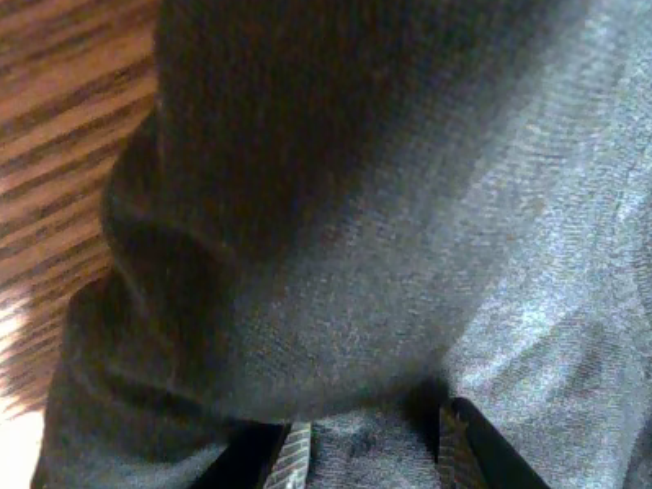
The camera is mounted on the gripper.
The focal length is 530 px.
d_depth(the point at (396, 427), the point at (154, 391)) - 1.0in
farther from lens, the point at (422, 26) or the point at (72, 291) - The point at (72, 291)
the point at (396, 164)-the point at (528, 355) closer to camera - The point at (396, 164)
